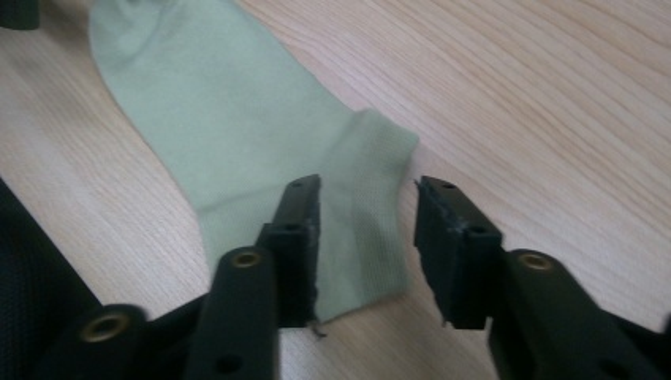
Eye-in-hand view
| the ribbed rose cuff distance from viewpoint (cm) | Not in frame. |
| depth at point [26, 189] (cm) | 14.7 |
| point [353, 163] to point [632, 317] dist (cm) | 12.0 |
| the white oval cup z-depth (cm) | Not visible. |
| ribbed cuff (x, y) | [364, 197] |
